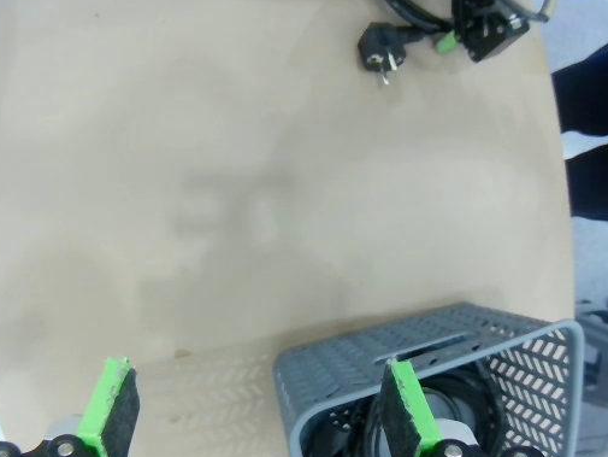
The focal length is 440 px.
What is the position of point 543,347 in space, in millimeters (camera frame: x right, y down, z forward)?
(194, 94, 307)

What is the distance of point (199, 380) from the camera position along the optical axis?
1.098 feet

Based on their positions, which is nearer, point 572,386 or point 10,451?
point 10,451

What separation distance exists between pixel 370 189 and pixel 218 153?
126 millimetres

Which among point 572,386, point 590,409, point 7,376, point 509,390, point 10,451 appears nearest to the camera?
point 10,451

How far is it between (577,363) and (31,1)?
52.8cm

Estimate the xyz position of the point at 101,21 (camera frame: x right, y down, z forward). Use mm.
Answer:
(-164, -170, 302)

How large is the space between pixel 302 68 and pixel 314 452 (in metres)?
0.32

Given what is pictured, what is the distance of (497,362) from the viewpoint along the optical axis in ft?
1.21

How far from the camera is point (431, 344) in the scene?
0.29 m

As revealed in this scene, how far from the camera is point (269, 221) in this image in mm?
341

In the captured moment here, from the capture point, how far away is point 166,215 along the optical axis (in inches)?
12.75

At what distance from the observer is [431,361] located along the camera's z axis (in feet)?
0.84

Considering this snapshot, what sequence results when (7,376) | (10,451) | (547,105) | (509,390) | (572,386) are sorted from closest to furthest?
(10,451) → (572,386) → (7,376) → (509,390) → (547,105)

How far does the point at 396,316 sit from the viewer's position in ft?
1.21

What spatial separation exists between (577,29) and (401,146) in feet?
5.56

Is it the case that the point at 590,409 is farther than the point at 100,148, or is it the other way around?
the point at 590,409

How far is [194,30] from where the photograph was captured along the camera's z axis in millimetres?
320

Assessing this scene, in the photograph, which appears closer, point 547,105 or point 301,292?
point 301,292

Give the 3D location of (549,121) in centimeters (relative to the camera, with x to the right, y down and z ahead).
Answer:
(25.6, -11.5, 39.9)

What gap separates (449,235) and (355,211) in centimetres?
9.2

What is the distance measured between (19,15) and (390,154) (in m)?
0.35

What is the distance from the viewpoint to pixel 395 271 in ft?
1.20
